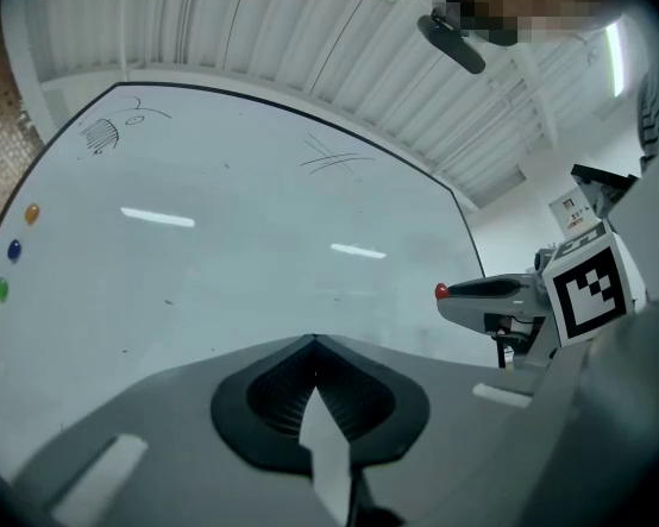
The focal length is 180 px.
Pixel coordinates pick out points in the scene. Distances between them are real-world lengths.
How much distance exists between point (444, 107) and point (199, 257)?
71.20 inches

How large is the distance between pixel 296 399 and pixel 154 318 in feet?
0.701

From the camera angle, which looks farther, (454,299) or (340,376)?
(454,299)

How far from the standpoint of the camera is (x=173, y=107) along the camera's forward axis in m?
0.249

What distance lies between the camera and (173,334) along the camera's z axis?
171mm

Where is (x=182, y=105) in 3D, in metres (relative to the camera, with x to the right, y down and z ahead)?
(-0.360, -0.391, 0.264)

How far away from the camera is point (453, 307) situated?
0.182 metres

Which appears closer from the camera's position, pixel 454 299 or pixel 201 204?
pixel 454 299

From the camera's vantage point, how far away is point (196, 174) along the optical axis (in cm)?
24.5

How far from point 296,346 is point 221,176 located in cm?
31.7

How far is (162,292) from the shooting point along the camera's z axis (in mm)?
179

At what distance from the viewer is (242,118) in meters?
0.332

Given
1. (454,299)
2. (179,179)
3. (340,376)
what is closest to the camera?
(340,376)

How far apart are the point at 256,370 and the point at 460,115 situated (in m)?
1.973

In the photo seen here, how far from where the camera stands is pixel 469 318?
6.47 inches

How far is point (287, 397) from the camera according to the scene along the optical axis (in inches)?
3.28

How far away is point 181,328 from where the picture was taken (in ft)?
0.587

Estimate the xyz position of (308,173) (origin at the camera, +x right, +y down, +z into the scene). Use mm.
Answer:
(-44, -199, 364)

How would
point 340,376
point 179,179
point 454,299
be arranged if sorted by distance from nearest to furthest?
point 340,376 < point 454,299 < point 179,179

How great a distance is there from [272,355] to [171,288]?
207 millimetres

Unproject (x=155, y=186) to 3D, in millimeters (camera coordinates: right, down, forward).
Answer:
(-286, -124, 203)

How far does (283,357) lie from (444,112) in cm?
182.3
